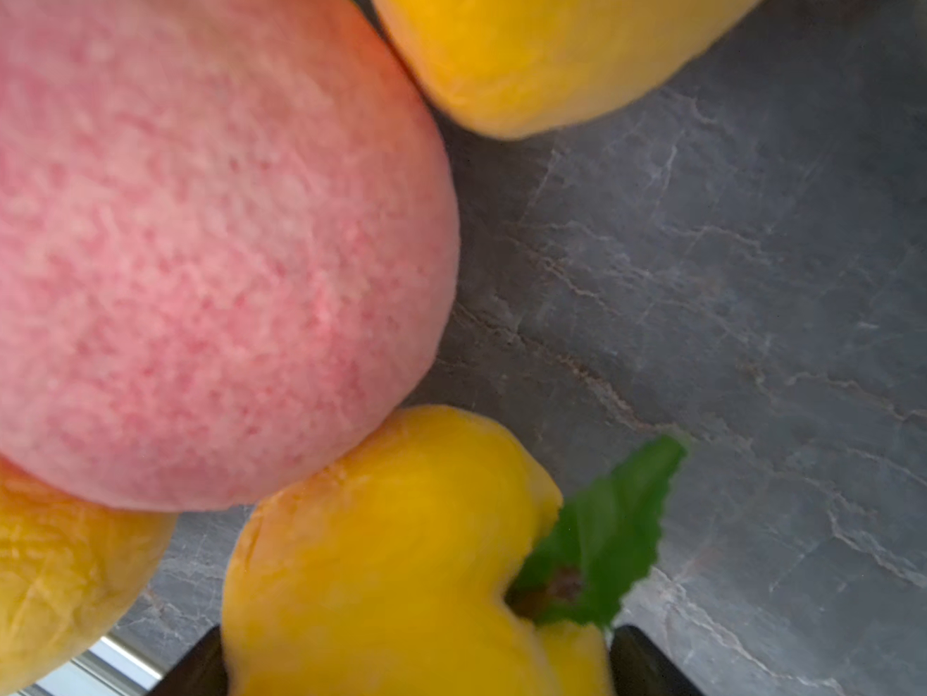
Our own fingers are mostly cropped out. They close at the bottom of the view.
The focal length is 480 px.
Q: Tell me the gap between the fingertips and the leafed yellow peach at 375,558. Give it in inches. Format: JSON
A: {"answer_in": 1.3}
